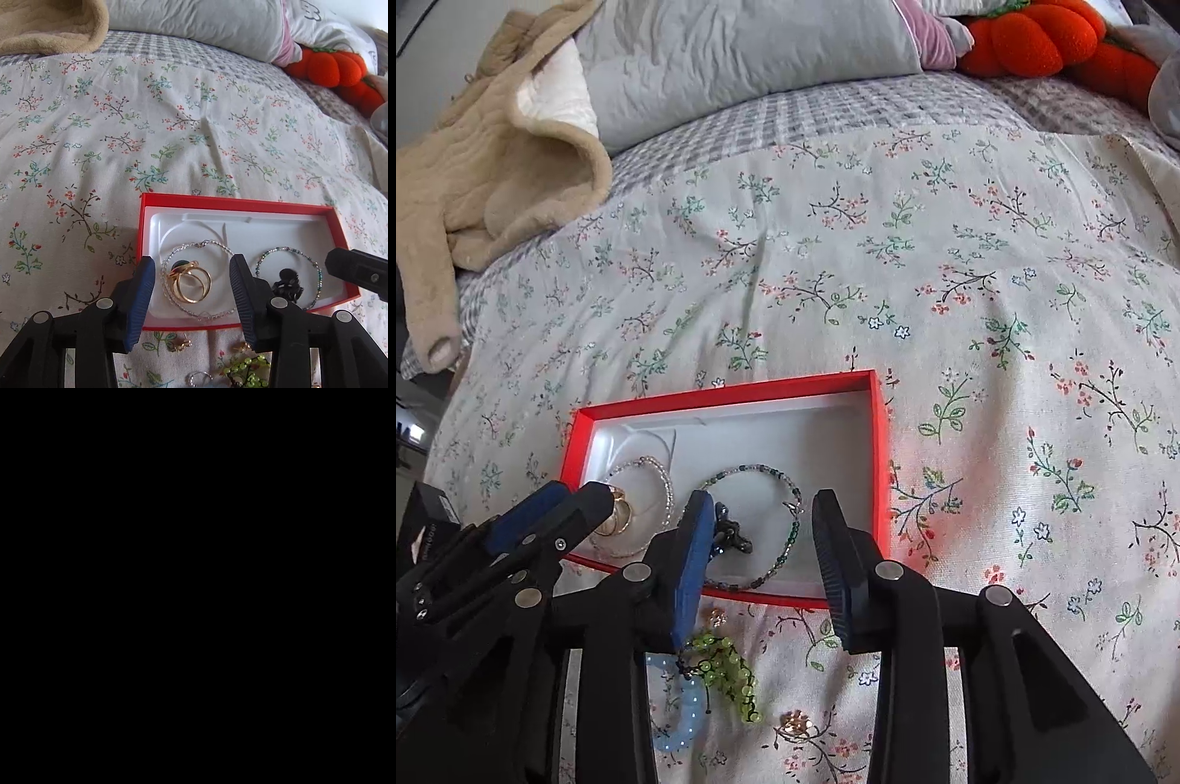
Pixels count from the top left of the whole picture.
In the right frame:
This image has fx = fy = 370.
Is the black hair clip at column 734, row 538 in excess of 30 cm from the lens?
no

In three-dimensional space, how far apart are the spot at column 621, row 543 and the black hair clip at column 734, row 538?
Somewhere around 7.4 cm.

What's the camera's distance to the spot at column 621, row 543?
17.5 cm from the camera.

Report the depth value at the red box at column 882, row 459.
It's 13.7 cm away.

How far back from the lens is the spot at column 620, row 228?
Close to 38.6 cm.

